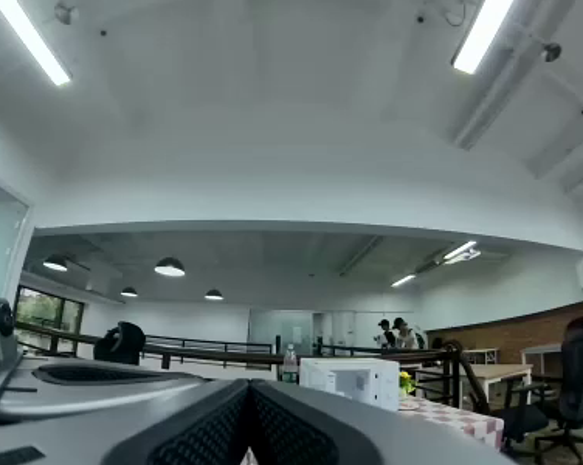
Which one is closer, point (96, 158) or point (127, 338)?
point (127, 338)

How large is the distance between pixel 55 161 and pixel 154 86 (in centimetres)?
178.0

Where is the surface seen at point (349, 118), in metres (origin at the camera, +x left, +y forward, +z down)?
(-0.710, 2.737, -1.364)

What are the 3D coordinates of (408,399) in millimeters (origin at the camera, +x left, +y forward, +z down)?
(-738, 1139, 955)

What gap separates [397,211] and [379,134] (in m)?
1.036

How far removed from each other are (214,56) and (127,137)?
141.7cm

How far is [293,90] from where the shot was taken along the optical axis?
2.568 meters

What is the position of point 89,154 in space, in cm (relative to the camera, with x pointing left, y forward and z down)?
(252.9, 232.6, -111.7)

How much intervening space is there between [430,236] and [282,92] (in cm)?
223.9

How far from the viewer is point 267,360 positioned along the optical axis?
4.716 ft

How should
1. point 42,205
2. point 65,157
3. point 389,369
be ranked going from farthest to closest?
point 65,157 → point 42,205 → point 389,369

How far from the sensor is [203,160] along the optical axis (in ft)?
7.683

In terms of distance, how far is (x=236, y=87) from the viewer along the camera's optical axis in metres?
2.492

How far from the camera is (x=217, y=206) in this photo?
2132 mm

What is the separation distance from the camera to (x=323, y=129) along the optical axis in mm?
2626

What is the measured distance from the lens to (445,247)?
5.243m

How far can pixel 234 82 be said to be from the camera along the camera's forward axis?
2.435 m

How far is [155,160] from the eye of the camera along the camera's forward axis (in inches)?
91.05

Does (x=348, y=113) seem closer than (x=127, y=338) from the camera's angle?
No

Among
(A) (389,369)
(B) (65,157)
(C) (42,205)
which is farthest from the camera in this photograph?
(B) (65,157)

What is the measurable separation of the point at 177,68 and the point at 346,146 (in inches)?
80.15

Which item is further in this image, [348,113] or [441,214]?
[348,113]

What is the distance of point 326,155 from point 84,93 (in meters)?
3.111
